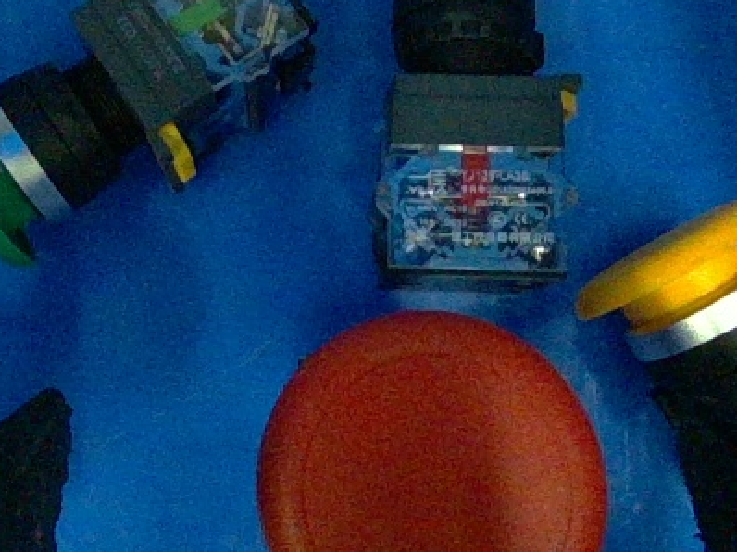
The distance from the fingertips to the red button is 0.025 metres.
